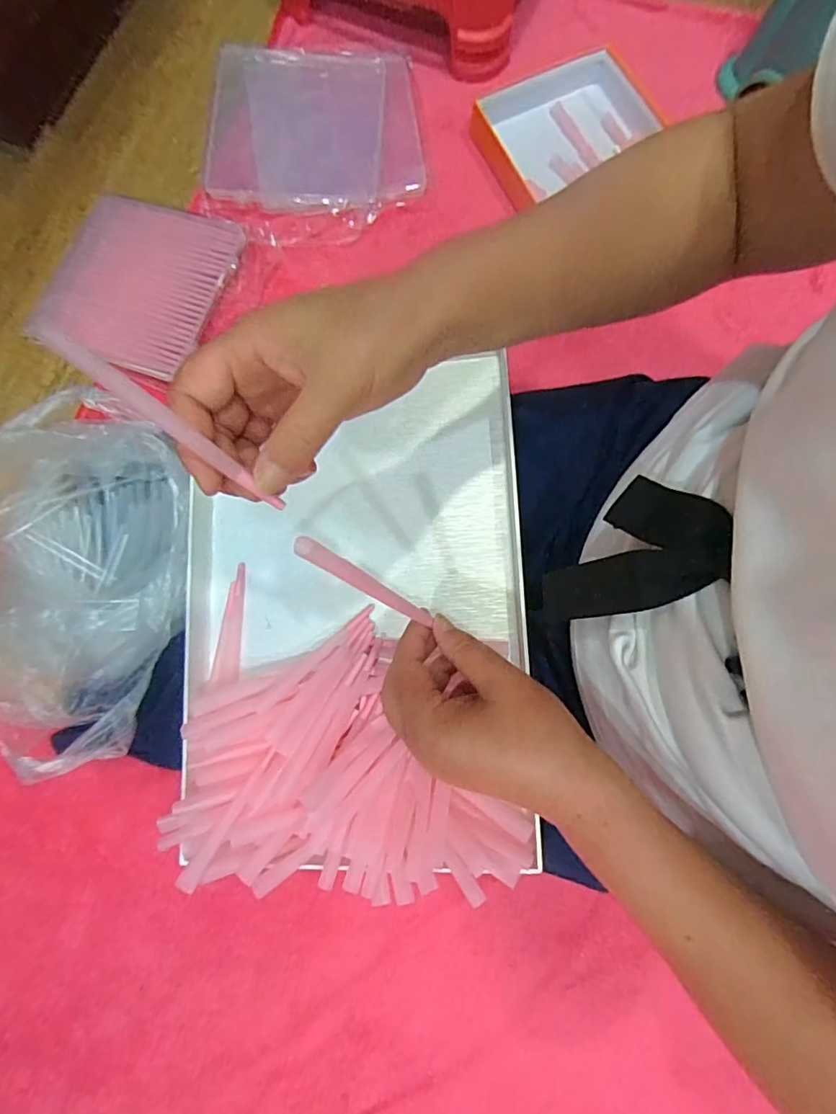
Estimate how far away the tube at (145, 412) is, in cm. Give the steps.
Edges: (34, 324), (282, 509)
Real size ~ 12.7 cm
Size in the image = sqrt((282 - 34)**2 + (509 - 324)**2) = 309 px
Focal length ~ 530 px
Depth = focal length * real size / size in the image = 530 * 12.7 / 309 = 21.8 cm
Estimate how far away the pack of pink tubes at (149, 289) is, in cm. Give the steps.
Edges: (180, 209), (102, 360)
Real size ~ 19.9 cm
Size in the image = sqrt((180 - 102)**2 + (360 - 209)**2) = 170 px
Depth = focal length * real size / size in the image = 530 * 19.9 / 170 = 62.0 cm
